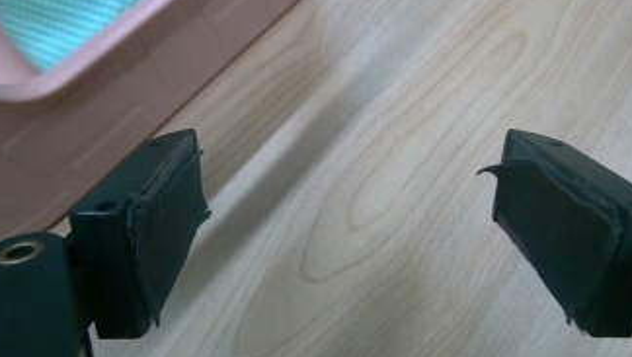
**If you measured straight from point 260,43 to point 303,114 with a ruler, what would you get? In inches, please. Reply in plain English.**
That's roughly 1.4 inches.

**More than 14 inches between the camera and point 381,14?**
no

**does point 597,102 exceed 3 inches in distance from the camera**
yes

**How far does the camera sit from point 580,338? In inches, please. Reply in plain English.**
Depth: 4.8 inches.

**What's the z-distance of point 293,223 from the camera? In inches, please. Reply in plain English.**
It's 5.3 inches away.

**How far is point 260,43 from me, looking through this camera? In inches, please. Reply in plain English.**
It's 6.4 inches away.

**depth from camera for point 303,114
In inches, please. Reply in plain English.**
Its depth is about 6.0 inches.

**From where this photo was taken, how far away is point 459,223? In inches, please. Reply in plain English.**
Looks like 5.3 inches.

